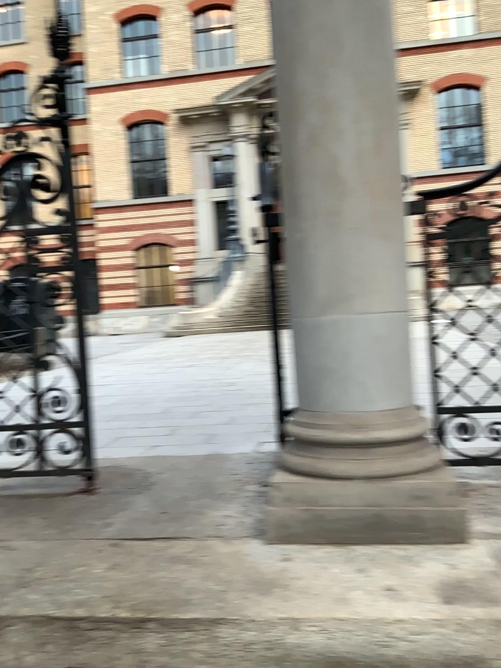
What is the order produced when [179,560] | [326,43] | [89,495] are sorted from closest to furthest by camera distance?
1. [179,560]
2. [326,43]
3. [89,495]

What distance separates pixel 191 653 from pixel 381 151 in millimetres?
1467

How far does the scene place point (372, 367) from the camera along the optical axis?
198 cm

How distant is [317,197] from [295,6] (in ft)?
1.92

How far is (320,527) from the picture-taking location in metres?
1.91

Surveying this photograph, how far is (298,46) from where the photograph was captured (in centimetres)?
197

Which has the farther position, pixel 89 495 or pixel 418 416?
pixel 89 495

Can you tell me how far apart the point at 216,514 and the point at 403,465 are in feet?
2.23

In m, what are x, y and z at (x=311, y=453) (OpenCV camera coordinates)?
(0.18, 0.36, 1.99)

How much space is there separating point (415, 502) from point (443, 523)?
9cm

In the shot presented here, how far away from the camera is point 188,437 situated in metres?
3.76

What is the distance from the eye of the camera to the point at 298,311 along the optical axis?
6.68 ft

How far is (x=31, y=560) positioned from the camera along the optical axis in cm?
190

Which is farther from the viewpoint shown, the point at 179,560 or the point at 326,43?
the point at 326,43

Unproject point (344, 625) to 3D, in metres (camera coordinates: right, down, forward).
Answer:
(0.21, 0.64, 1.47)

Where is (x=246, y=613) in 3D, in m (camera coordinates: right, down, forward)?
(-0.01, 0.64, 1.52)

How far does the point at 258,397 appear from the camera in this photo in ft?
15.5

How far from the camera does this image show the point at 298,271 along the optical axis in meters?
2.02

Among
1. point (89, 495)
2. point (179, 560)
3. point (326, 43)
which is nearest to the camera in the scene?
point (179, 560)

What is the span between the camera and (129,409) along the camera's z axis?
15.0ft

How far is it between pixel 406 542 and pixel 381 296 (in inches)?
27.9

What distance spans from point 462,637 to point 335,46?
1.61 metres

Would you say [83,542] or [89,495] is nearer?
[83,542]
